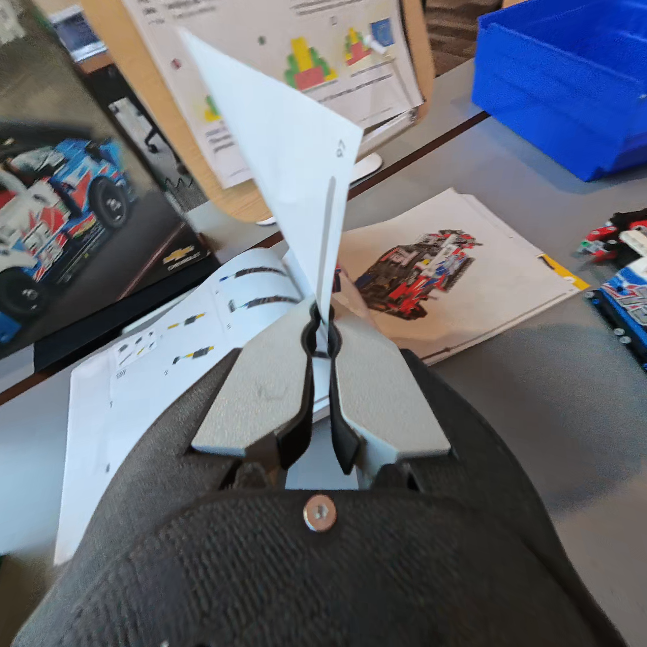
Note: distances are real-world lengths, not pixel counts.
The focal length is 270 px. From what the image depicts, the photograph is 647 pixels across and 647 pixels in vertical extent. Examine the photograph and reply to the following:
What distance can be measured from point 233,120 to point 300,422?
0.097 meters

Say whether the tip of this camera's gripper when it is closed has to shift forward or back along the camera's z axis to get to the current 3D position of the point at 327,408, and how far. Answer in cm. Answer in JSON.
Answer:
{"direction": "forward", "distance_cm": 5.5}

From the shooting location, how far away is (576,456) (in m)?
0.199

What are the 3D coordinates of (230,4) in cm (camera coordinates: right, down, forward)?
(-8.3, -28.6, 24.4)

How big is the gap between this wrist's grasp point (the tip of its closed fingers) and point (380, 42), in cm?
35.4

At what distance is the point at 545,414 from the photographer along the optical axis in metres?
0.216

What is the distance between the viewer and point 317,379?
0.214 metres

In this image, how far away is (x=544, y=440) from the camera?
0.207 metres

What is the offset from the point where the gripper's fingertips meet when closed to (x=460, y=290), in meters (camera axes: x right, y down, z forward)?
(0.143, -0.020, 0.131)

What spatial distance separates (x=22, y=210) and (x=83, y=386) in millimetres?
183

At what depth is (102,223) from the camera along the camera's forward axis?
0.969 ft

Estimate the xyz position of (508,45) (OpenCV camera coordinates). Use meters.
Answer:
(0.245, -0.369, 0.360)

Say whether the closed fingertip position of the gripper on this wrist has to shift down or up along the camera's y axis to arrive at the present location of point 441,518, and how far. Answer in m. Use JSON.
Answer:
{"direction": "down", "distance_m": 0.050}

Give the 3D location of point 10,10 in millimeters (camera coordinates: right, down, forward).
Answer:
(-210, -209, 182)

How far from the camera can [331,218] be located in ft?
0.289

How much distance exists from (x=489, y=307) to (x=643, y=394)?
125 millimetres

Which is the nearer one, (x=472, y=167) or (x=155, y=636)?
(x=155, y=636)

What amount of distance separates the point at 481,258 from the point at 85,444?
0.450 meters

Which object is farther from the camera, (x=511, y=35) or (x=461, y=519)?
(x=511, y=35)

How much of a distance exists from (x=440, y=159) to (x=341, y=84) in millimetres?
186

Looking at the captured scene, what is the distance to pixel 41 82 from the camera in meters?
0.209

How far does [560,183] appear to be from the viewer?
339mm

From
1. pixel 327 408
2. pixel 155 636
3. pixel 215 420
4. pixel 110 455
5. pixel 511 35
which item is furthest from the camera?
pixel 511 35

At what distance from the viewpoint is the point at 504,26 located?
398 millimetres

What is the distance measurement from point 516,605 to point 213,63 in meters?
0.143

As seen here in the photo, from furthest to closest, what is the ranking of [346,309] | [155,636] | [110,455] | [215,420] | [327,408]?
[110,455], [327,408], [346,309], [215,420], [155,636]

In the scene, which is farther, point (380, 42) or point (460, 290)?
point (380, 42)
